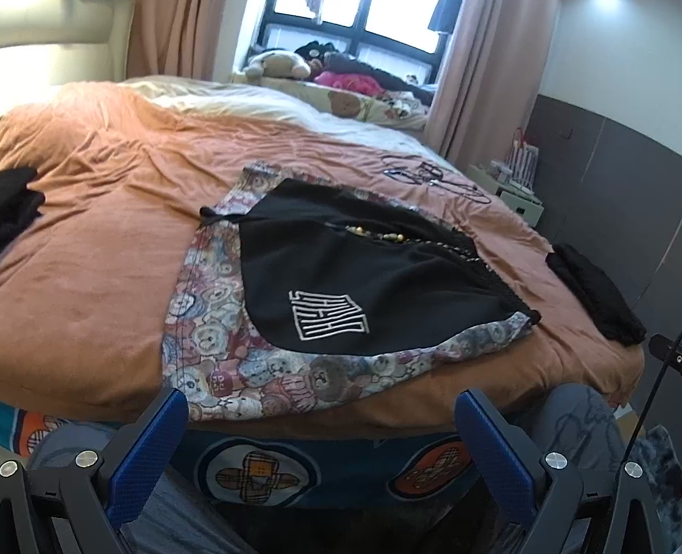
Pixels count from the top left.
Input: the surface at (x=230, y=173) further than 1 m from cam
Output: Nope
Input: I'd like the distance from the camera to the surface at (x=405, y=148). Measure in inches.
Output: About 53.2 in
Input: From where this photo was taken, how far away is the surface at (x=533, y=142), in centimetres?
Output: About 177.0 cm
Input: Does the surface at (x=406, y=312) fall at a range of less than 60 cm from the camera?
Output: Yep
